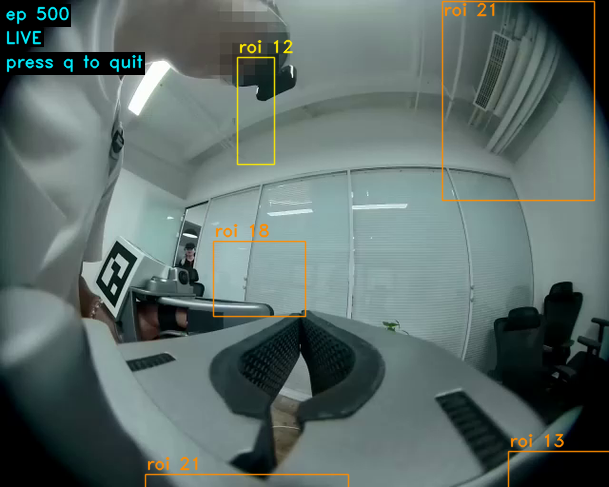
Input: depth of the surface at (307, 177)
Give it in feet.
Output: ~5.3 ft
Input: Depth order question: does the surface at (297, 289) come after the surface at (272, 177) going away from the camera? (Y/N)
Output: N
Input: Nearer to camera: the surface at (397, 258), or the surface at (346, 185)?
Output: the surface at (397, 258)
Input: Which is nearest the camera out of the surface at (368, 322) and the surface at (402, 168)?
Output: the surface at (368, 322)
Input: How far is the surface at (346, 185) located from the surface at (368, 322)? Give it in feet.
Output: ~4.4 ft
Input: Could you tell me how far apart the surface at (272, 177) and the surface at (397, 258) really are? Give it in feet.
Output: ~5.6 ft
